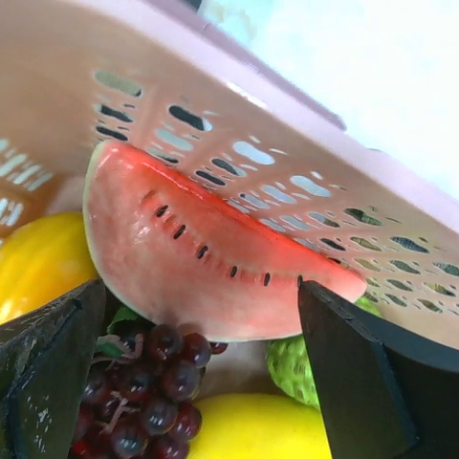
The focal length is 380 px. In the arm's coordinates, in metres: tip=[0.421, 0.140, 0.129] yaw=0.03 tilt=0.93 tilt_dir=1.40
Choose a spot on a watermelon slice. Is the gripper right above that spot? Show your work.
Watermelon slice: at (186, 260)
Where the gripper would land: (186, 276)
Error right in the image ≈ 0.000 m
Error up in the image ≈ 0.007 m
Image right, in the arm's axes = (cos(yaw), sin(yaw)) = (cos(0.03), sin(0.03)) = (1.000, 0.030)
Image up, in the arm's axes = (-sin(yaw), cos(yaw)) = (-0.030, 1.000)
Move = error right * image right + error up * image up = 0.000 * (1.000, 0.030) + 0.007 * (-0.030, 1.000) = (0.000, 0.007) m
New position = tip + move = (0.421, 0.140) + (0.000, 0.007) = (0.421, 0.147) m
Distance to move = sqrt(0.000^2 + 0.007^2) = 0.007 m
Lined up (within 0.02 m)? 0.007 < 0.02, so yes
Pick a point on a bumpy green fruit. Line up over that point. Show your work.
Bumpy green fruit: at (289, 365)
Where the gripper would land: (186, 276)
Error right in the image ≈ 0.065 m
Error up in the image ≈ -0.055 m
Image right, in the arm's axes = (cos(yaw), sin(yaw)) = (cos(0.03), sin(0.03)) = (1.000, 0.030)
Image up, in the arm's axes = (-sin(yaw), cos(yaw)) = (-0.030, 1.000)
Move = error right * image right + error up * image up = 0.065 * (1.000, 0.030) + (-0.055) * (-0.030, 1.000) = (0.067, -0.053) m
New position = tip + move = (0.421, 0.140) + (0.067, -0.053) = (0.488, 0.087) m
Distance to move = sqrt(0.067^2 + (-0.053)^2) = 0.085 m
Lined up before moving (within 0.02 m)? 0.085 >= 0.02, so no
